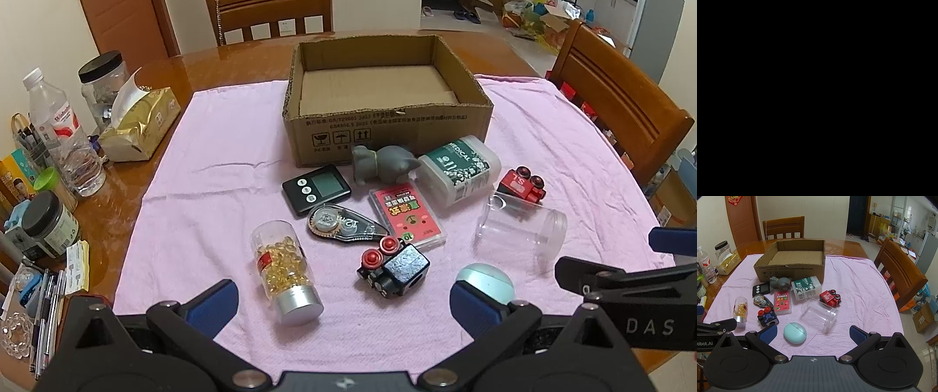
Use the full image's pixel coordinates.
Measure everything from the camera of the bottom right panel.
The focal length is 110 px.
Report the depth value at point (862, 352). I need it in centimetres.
Maybe 6.0 cm.
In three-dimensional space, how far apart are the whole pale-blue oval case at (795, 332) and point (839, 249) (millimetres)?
Close to 541 mm.
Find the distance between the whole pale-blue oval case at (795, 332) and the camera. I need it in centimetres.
25.9 cm or so.
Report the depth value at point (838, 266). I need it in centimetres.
I'd estimate 47.1 cm.
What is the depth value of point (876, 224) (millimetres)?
2630 mm, roughly.
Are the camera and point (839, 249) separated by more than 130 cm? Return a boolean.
false
